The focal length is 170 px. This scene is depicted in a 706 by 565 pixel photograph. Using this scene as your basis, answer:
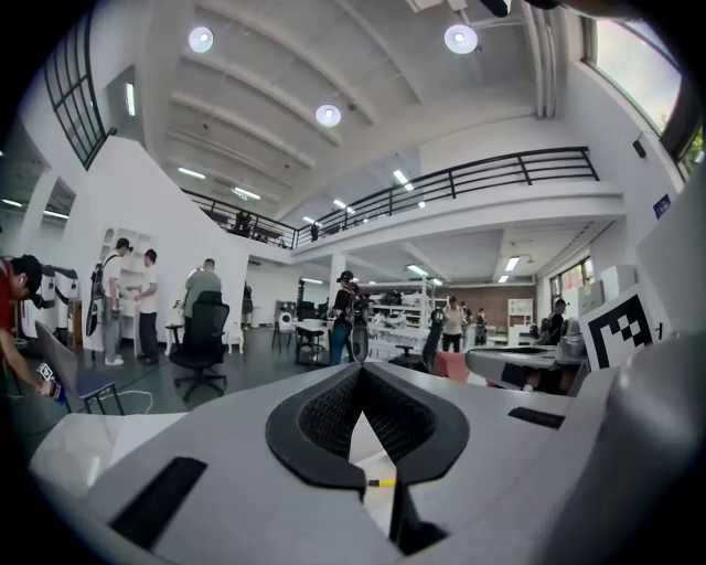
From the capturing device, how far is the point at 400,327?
3.119m

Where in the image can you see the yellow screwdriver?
(381,483)

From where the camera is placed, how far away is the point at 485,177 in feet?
7.116

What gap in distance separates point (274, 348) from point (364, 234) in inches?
124.01

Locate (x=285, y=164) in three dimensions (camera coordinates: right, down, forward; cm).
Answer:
(-265.0, -425.7, 507.3)

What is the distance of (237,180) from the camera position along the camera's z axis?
5.305 meters

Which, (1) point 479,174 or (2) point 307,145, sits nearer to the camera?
(1) point 479,174

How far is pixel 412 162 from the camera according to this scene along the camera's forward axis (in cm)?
478.7

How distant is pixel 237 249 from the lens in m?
2.991

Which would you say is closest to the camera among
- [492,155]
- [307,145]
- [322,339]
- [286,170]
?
[492,155]

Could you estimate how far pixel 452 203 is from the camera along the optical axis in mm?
2241

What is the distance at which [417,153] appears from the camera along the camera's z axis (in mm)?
4396

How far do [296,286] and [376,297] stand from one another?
13.582 ft

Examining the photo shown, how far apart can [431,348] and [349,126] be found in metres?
5.936

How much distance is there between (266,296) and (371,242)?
432.7cm

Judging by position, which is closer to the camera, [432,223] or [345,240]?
[432,223]

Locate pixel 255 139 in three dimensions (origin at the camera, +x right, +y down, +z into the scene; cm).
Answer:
(-326.0, -452.6, 384.1)

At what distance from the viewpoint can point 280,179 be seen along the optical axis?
18.345 feet
